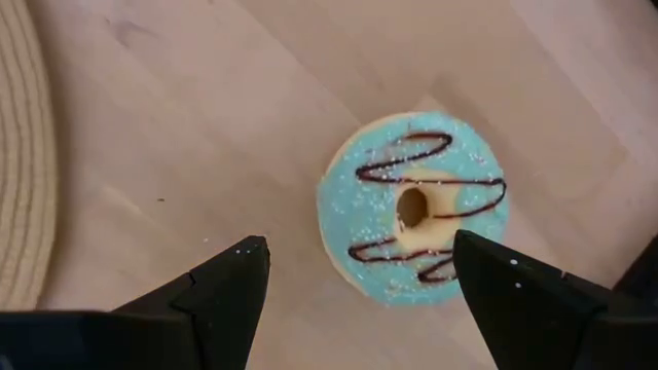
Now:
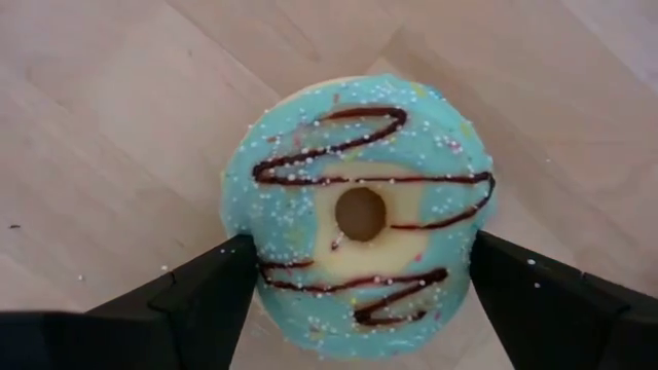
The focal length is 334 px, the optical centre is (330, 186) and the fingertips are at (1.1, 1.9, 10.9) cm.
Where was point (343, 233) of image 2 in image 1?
[402, 220]
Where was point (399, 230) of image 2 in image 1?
[439, 219]
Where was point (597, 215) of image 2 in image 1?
[567, 216]
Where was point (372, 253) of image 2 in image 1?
[426, 233]
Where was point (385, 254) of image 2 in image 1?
[433, 234]
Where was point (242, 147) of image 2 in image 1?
[347, 156]
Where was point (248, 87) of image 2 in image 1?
[333, 108]
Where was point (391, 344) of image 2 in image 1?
[437, 296]
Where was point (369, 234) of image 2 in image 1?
[414, 222]
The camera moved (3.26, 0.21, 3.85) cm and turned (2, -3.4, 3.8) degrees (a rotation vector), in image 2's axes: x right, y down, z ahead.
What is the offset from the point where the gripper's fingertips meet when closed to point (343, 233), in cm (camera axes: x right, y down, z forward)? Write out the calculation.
Same point in image 1: (402, 220)
Lens distortion: small
Corrected for the turn = (402, 220) rotated by (-2, 3.4, -3.8) degrees = (426, 227)
Parallax in x = 426 − 343 = 83 px
Pixels from centre = 426 − 330 = 96 px
Depth = (focal length × move right − pixels from centre × move ahead) ÷ parallax = (334 × 3.26 − 96 × 3.85) ÷ 83 = (1088.84 − 369.6) ÷ 83 = 719.24 ÷ 83 = 8.7 cm
Right of the camera = (x − centre x) × depth ÷ focal length = (343 − 330) × 8.7 ÷ 334 = 0.3 cm
Down from the camera = (y − centre y) × depth ÷ focal length = (233 − 186) × 8.7 ÷ 334 = 1.2 cm
Offset = (right, down, depth) − fingertips = (0.3, 1.2, 8.7) − (1.1, 1.9, 10.9) = (-0.8, -0.7, -2.2) cm
Is that point where the fingertips would close? maybe
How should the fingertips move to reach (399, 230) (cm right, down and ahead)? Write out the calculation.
Same point in image 1: (439, 219)
Lens distortion: small
Corrected for the turn = (439, 219) rotated by (-2, 3.4, -3.8) degrees = (464, 223)
Parallax in x = 464 − 399 = 65 px
Pixels from centre = 464 − 330 = 134 px
Depth = (focal length × move right − pixels from centre × move ahead) ÷ parallax = (334 × 3.26 − 134 × 3.85) ÷ 65 = (1088.84 − 515.9) ÷ 65 = 572.94 ÷ 65 = 8.8 cm
Right of the camera = (x − centre x) × depth ÷ focal length = (399 − 330) × 8.8 ÷ 334 = 1.8 cm
Down from the camera = (y − centre y) × depth ÷ focal length = (230 − 186) × 8.8 ÷ 334 = 1.2 cm
Offset = (right, down, depth) − fingertips = (1.8, 1.2, 8.8) − (1.1, 1.9, 10.9) = (0.7, -0.7, -2.1) cm
Is that point where the fingertips would close? maybe
